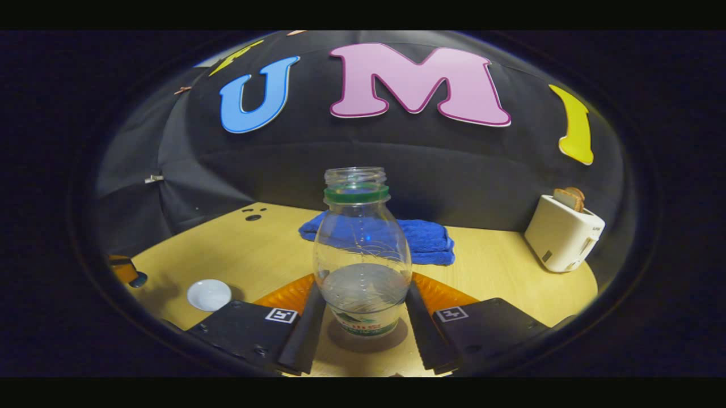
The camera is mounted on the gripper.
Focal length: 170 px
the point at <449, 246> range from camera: 31cm
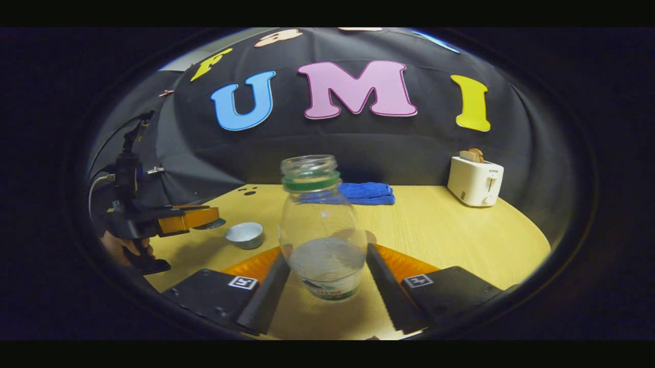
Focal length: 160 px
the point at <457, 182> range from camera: 40cm
